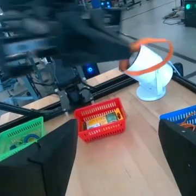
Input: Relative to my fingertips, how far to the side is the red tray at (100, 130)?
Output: 2.1 centimetres to the left, more or less.
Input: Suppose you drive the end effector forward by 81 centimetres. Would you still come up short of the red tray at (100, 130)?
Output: no
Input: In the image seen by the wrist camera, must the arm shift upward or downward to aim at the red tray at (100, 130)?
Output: Down, in the camera frame.
